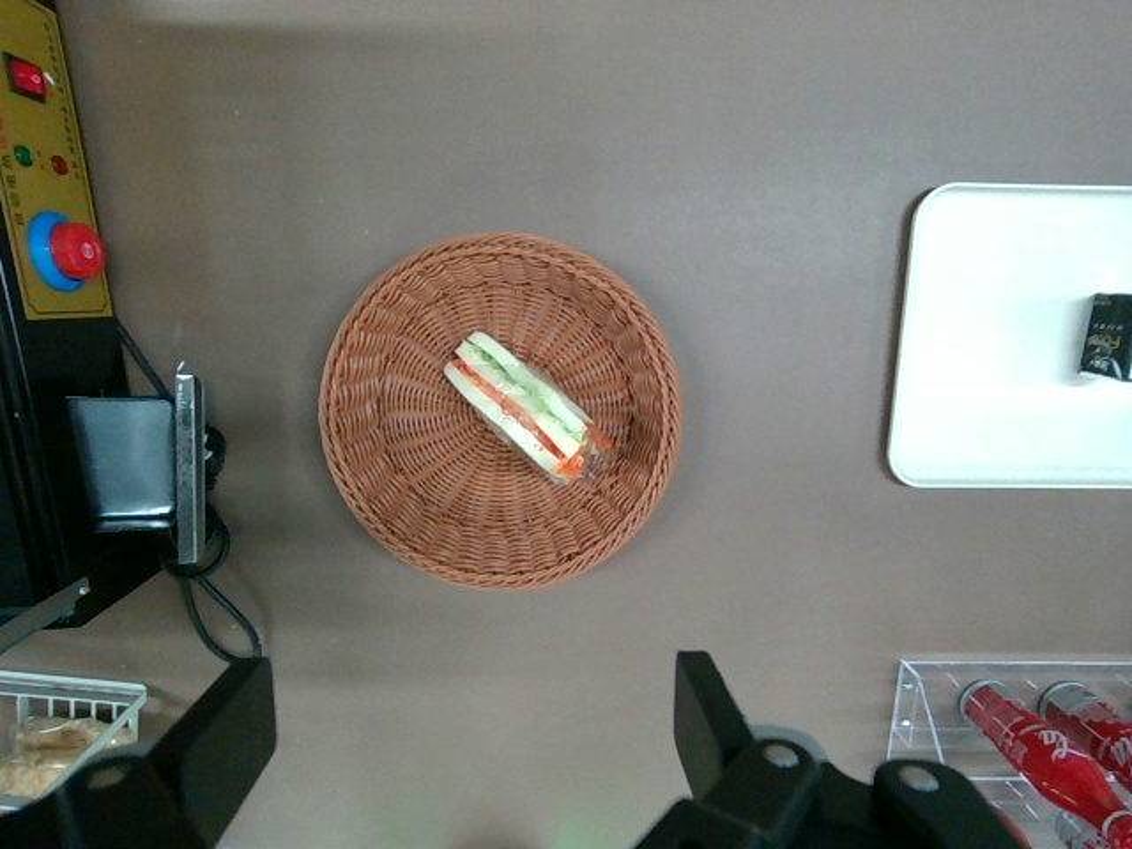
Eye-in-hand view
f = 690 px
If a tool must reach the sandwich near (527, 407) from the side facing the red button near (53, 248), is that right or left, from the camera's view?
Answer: Left
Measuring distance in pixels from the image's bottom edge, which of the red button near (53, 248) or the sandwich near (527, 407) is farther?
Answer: The red button
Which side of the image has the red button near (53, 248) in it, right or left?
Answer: Left
